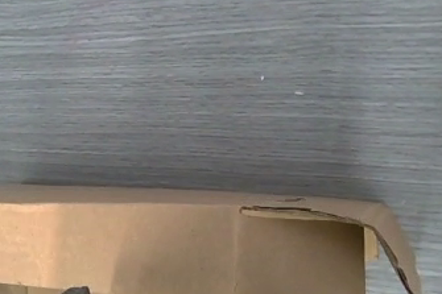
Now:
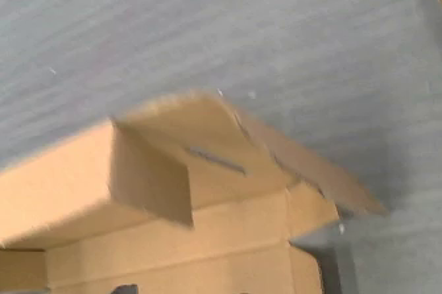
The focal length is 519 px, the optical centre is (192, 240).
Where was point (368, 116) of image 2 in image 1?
[419, 155]
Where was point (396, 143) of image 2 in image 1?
[440, 190]
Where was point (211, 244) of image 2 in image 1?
hidden
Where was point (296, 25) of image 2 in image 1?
[365, 30]
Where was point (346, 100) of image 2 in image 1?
[400, 132]
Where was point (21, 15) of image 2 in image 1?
out of view
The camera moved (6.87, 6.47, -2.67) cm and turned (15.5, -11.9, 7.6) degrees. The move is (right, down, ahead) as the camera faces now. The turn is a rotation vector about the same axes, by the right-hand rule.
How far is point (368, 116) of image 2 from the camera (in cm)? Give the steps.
Same point in image 1: (419, 155)
Lens distortion: small
Corrected for the turn = (419, 155) rotated by (-15.5, 11.9, -7.6) degrees = (552, 255)
Disparity in x = 552 - 368 = 184 px
Pixels from centre = 552 - 192 = 360 px
Depth = (focal length × move right - pixels from centre × move ahead) / disparity = (519 × 6.87 - 360 × (-2.67)) / 184 = (3565.53 - (-961.2)) / 184 = 4526.73 / 184 = 24.6 cm
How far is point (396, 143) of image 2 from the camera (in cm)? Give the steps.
Same point in image 1: (440, 190)
Lens distortion: small
Corrected for the turn = (440, 190) rotated by (-15.5, 11.9, -7.6) degrees = (589, 289)
Disparity in x = 589 - 396 = 193 px
Pixels from centre = 589 - 192 = 397 px
Depth = (focal length × move right - pixels from centre × move ahead) / disparity = (519 × 6.87 - 397 × (-2.67)) / 193 = (3565.53 - (-1059.99)) / 193 = 4625.52 / 193 = 24.0 cm
